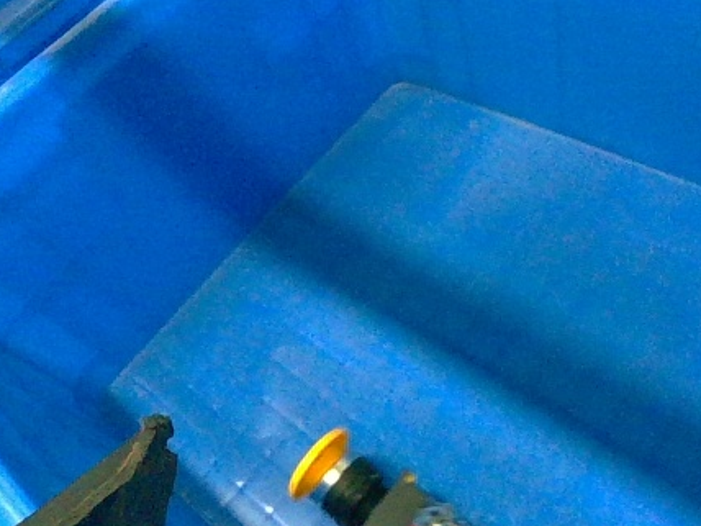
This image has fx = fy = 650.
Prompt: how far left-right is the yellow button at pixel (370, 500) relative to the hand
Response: Left: 15 millimeters.

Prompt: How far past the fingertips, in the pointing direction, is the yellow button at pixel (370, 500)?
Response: Approximately 130 millimeters.

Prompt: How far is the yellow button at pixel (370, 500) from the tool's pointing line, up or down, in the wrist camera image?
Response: Down: 153 millimeters.

